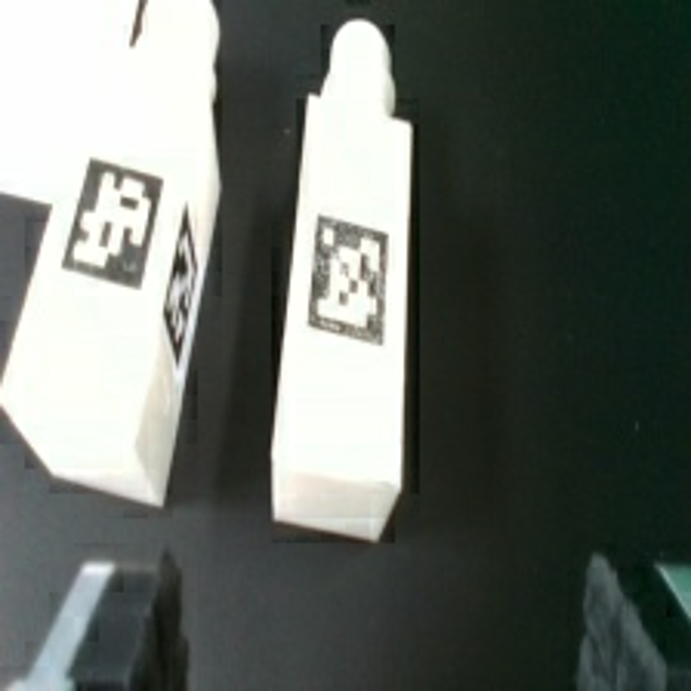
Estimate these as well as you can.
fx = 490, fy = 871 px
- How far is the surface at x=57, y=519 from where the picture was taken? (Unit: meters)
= 0.129
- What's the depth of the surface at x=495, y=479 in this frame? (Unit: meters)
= 0.148
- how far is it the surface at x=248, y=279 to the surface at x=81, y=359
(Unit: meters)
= 0.054
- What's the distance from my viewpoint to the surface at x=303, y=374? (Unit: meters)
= 0.118
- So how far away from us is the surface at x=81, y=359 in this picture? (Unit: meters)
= 0.111
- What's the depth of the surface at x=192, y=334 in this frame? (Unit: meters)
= 0.147
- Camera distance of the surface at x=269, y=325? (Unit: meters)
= 0.152
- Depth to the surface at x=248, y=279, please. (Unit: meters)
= 0.155
